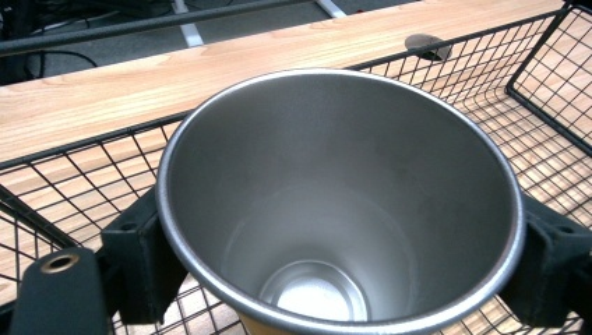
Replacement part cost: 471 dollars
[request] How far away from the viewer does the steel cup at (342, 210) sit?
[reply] Close to 4.8 inches.
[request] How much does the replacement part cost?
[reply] The replacement part costs 471 dollars.
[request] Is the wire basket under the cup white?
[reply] No, the wire basket is black.
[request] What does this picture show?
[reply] An empty metal cup is held between black gripper fingers above a black wire basket on a light wooden surface.
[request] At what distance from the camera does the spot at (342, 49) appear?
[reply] Maybe 12.1 inches.
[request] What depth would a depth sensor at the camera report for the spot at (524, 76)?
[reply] It's 11.8 inches away.
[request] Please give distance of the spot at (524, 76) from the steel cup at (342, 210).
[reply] roughly 11.6 inches
